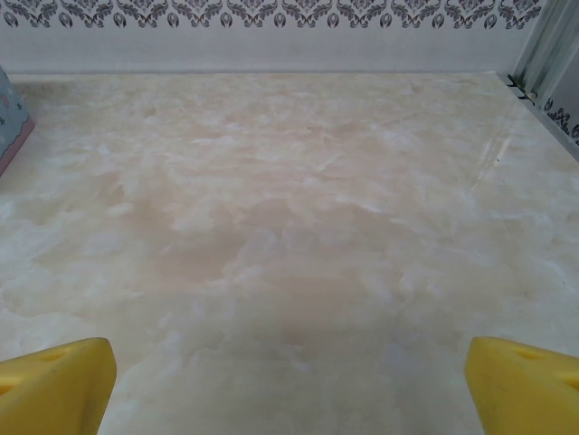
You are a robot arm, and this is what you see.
Question for the scene: gripper goes 20 inches ahead in its facing direction — is the tin at column 11, row 127 still beyond it? Return a boolean. False
In this picture, the tin at column 11, row 127 is left of the gripper or right? Left.
In the picture from the camera on the wrist, what's the up/down difference between the tin at column 11, row 127 and the gripper's direction line? Up by 0.6 inches.
